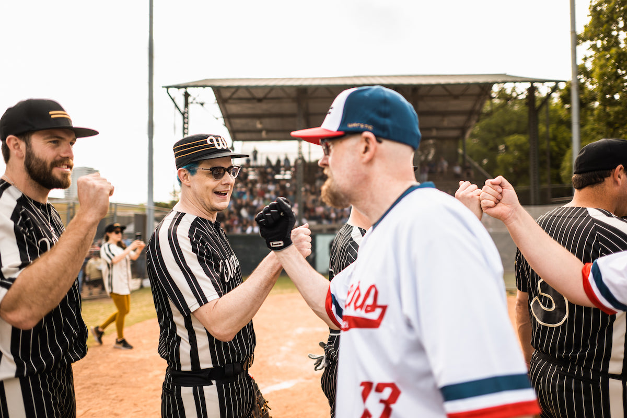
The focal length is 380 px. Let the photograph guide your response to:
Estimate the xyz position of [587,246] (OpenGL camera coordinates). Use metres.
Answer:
(1.73, -0.24, -2.42)

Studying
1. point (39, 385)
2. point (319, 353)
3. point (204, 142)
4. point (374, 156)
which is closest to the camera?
point (374, 156)

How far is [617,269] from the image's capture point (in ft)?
6.21

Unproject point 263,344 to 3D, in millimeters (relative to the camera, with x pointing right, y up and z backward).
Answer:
(-1043, -2795, -7961)

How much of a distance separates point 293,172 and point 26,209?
86.7 feet

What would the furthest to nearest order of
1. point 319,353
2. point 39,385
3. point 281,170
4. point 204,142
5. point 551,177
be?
1. point 551,177
2. point 281,170
3. point 319,353
4. point 204,142
5. point 39,385

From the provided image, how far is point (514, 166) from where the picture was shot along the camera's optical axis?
3694cm

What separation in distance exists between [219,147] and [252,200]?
2279 centimetres

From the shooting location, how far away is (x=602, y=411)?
7.34 ft

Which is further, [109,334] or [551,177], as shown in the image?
[551,177]

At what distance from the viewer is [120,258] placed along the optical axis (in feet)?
25.2

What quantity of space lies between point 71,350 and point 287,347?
19.4 ft

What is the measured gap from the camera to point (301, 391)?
5617mm

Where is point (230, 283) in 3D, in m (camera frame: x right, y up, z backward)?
(-0.55, -0.50, -2.58)

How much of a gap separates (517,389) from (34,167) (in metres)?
2.55

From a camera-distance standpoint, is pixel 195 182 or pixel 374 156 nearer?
pixel 374 156

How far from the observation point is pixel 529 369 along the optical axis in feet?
9.77

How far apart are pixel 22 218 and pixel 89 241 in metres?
0.42

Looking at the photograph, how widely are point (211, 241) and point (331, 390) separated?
144 cm

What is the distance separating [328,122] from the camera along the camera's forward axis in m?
1.54

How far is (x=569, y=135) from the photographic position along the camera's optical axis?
34562mm

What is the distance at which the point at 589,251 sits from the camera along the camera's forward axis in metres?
2.41

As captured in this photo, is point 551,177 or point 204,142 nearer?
point 204,142
